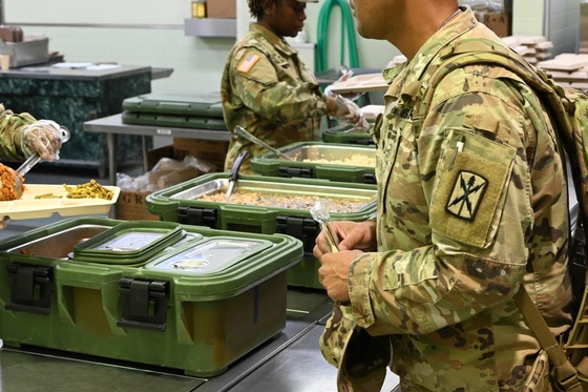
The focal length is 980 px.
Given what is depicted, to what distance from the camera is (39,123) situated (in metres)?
2.68

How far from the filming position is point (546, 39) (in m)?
5.73

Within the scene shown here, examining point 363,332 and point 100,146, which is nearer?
point 363,332

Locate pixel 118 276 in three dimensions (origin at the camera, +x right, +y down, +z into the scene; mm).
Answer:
(-356, 163, 1999)

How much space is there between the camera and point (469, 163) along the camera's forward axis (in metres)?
1.42

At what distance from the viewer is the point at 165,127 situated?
600 cm

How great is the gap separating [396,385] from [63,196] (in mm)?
851

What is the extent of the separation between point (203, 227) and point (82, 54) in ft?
28.2

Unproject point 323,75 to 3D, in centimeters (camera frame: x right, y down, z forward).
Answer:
(19, -77, 625)

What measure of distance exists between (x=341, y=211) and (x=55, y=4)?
344 inches

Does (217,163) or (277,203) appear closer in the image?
(277,203)

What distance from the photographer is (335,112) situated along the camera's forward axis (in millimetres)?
4304

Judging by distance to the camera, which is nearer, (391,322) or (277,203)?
(391,322)

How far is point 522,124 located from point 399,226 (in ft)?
0.91

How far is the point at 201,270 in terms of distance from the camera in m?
2.02

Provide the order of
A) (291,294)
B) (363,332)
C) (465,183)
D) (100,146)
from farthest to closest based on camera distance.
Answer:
1. (100,146)
2. (291,294)
3. (363,332)
4. (465,183)

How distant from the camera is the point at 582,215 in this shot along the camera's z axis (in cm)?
166

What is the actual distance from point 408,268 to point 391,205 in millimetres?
142

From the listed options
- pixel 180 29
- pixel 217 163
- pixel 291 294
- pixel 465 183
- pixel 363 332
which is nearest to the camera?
pixel 465 183

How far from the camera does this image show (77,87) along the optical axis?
7.68 meters

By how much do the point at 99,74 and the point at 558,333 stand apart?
21.2ft

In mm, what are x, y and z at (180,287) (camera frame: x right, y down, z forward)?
(-224, 179, 1936)

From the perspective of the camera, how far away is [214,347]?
78.3 inches
